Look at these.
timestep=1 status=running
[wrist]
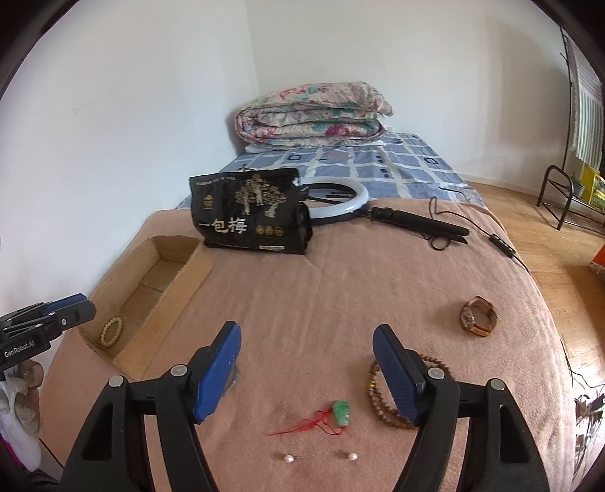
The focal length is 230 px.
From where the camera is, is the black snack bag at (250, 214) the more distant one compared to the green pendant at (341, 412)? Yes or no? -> yes
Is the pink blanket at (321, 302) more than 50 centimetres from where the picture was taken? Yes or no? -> no
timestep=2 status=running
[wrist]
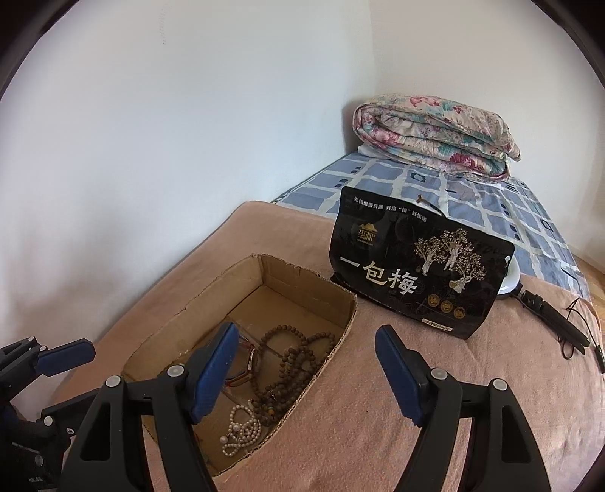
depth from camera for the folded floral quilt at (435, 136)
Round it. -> 73 centimetres
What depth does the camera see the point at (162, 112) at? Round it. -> 29 centimetres
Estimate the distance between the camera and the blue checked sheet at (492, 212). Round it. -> 55 centimetres
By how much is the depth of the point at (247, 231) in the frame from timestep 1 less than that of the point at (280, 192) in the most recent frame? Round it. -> 26 centimetres
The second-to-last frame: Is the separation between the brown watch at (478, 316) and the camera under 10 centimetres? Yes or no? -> no
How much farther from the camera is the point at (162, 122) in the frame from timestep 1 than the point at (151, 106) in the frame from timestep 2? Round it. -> 32 centimetres
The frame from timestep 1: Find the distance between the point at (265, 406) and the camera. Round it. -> 22 centimetres
